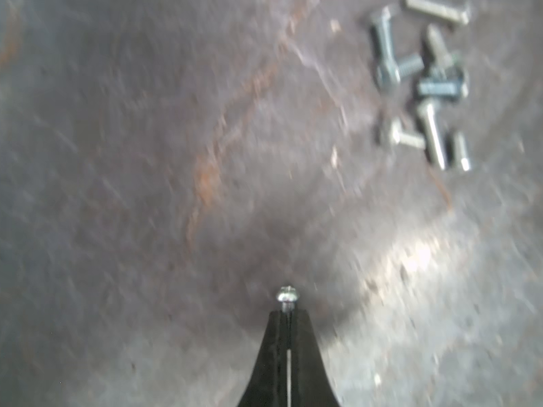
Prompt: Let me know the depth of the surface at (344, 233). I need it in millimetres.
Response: around 95 millimetres

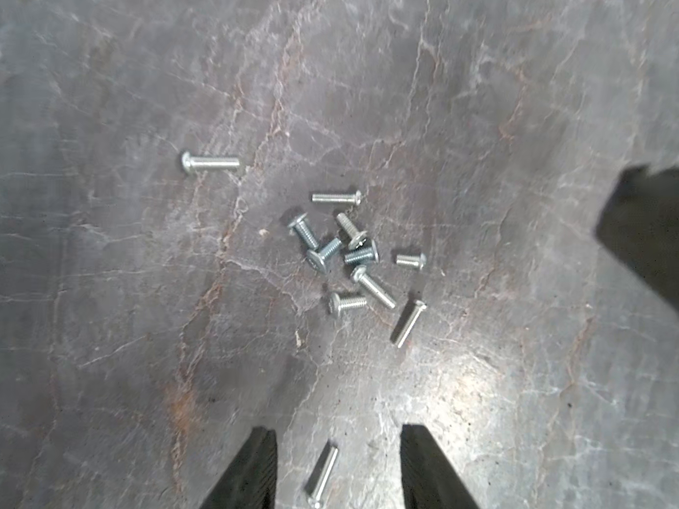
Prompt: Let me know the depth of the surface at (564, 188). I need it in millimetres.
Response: around 171 millimetres

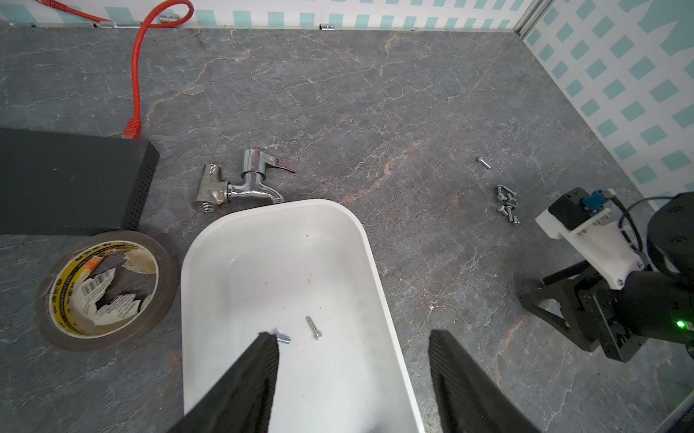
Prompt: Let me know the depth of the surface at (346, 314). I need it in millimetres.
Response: around 267 millimetres

